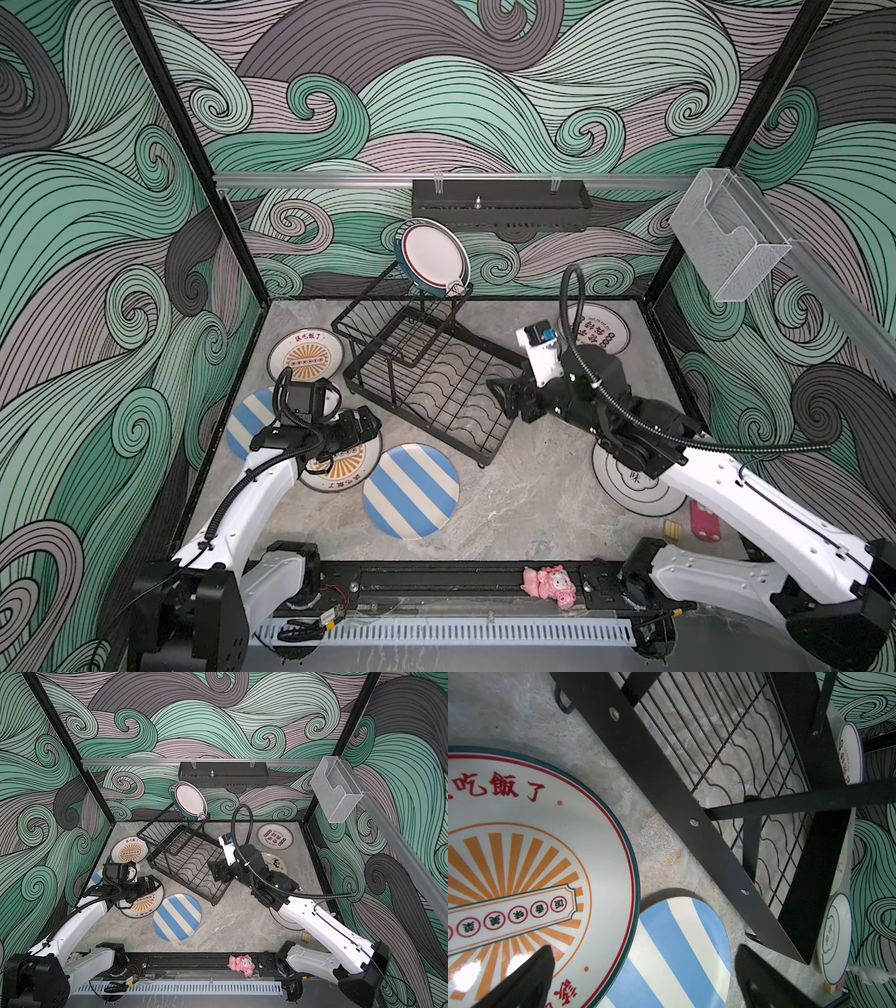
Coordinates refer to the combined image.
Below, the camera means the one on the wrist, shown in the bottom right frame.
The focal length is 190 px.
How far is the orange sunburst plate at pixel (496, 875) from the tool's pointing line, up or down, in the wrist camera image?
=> 0.3 in up
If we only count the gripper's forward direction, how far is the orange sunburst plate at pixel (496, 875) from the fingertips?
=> 2.1 in
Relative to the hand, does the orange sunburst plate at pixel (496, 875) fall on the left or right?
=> left
